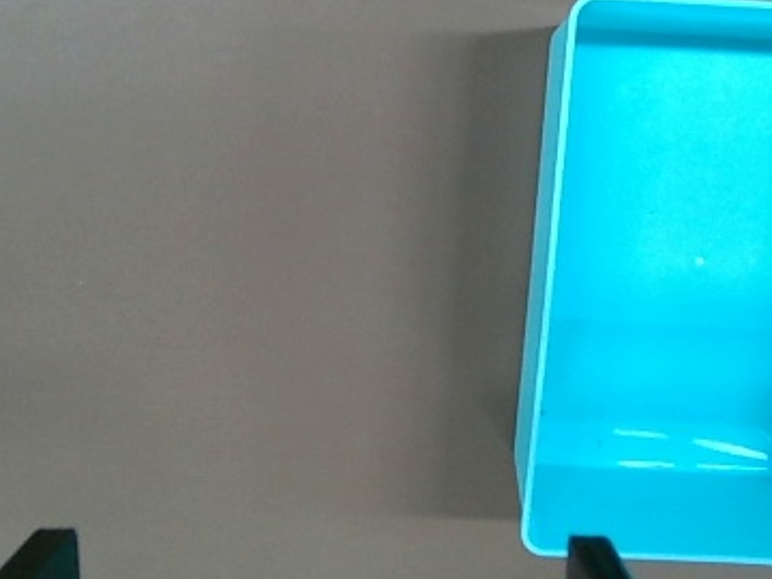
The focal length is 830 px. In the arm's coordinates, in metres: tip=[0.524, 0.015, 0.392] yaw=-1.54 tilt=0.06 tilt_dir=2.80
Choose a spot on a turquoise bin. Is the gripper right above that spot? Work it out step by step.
Turquoise bin: pixel (768, 196)
Where the gripper would land: (373, 254)
Offset right in the picture ≈ 0.236 m
Offset up in the picture ≈ 0.032 m
Picture right, in the arm's axes = (cos(yaw), sin(yaw)) = (cos(-1.54), sin(-1.54)) = (0.031, -1.000)
Picture up, in the arm's axes = (-sin(yaw), cos(yaw)) = (1.000, 0.031)
Move = offset right × picture right + offset up × picture up = 0.236 × (0.031, -1.000) + 0.032 × (1.000, 0.031) = (0.039, -0.235) m
New position = tip + move = (0.524, 0.015) + (0.039, -0.235) = (0.563, -0.220) m
Length of the move = √(0.039² + (-0.235)²) = 0.238 m
Lined up (within 0.02 m)? 0.238 ≥ 0.02, so no
